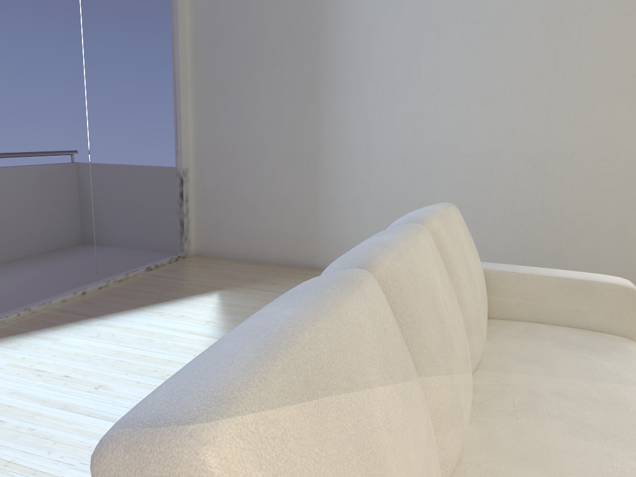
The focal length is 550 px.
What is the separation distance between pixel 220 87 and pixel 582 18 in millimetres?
2678

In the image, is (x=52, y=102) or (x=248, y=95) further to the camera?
(x=248, y=95)

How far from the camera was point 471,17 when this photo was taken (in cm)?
374

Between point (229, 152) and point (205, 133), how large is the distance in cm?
27

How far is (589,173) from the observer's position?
3655 mm

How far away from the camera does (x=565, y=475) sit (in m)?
1.19

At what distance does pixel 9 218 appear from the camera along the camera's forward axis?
312 centimetres

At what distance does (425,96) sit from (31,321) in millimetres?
2937

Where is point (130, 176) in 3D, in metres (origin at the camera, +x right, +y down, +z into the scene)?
(-1.38, -0.45, 4.05)

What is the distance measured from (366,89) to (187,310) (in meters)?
2.05

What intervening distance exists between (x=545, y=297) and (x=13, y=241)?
2830 mm

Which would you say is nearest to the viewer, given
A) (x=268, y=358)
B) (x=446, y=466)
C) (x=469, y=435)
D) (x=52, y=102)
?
(x=268, y=358)

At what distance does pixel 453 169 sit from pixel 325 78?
3.88 feet

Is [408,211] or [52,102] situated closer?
[52,102]

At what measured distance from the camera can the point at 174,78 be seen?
445 centimetres

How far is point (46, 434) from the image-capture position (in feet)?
6.58

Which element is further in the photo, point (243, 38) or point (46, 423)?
point (243, 38)

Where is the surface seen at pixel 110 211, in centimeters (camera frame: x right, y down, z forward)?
(-147, -19, 388)

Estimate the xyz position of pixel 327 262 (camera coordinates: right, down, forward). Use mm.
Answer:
(72, 192, 4433)

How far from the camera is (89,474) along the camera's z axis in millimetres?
1779

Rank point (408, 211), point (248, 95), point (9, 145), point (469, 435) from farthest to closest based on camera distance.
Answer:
point (248, 95)
point (408, 211)
point (9, 145)
point (469, 435)

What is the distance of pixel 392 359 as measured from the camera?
905mm

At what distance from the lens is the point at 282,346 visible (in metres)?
0.67
